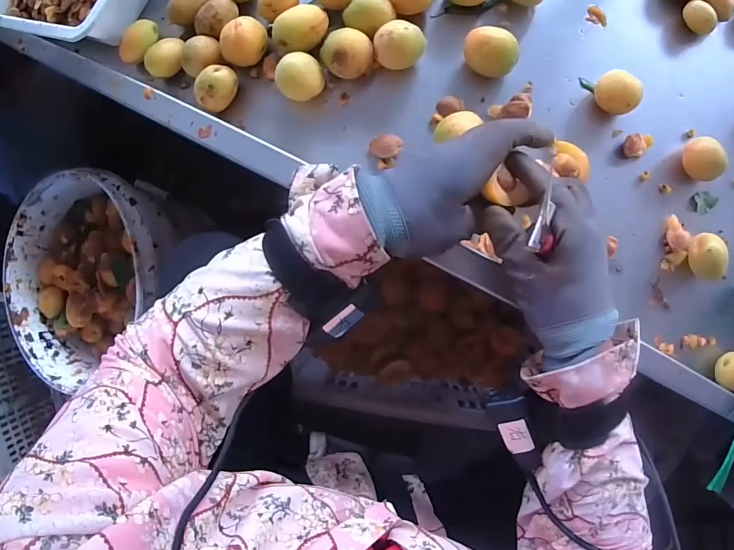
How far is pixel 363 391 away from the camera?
58.0 centimetres

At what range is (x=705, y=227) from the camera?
371 millimetres

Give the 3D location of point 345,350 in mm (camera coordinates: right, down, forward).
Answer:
(-32, 108, 621)

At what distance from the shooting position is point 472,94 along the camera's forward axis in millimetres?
393

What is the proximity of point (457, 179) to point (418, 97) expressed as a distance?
8.37 inches

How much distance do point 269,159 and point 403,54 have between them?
0.157 metres

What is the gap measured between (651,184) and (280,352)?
0.388 meters

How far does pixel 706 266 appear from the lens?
13.48 inches

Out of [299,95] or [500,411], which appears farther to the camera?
[299,95]

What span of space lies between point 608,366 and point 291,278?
0.210m

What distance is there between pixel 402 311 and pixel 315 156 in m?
0.272

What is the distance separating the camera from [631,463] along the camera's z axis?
0.822ft

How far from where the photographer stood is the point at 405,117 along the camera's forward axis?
0.434 m

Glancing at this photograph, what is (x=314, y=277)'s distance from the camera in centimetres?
28.7

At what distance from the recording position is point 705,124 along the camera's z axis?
0.369 metres

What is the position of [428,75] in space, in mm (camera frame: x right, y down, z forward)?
(59, -212, 427)

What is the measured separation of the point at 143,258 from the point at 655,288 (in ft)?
1.924

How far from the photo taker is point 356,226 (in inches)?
10.32

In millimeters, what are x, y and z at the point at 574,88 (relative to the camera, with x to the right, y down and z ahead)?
(202, -191, 376)
